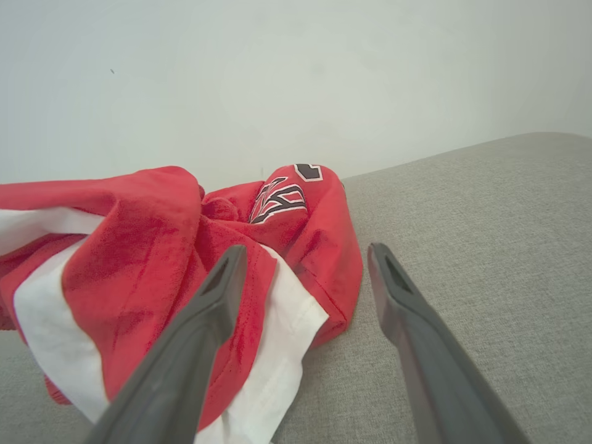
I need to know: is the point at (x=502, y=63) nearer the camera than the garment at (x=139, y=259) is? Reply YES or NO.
NO
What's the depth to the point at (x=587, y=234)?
approx. 8.4 inches
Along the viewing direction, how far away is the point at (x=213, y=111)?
approx. 23.5 inches
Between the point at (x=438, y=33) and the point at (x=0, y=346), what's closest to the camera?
the point at (x=0, y=346)
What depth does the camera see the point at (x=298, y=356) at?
approx. 6.7 inches
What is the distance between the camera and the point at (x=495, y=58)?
approx. 20.3 inches
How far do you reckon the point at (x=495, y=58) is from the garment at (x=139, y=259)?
approx. 24.9 inches
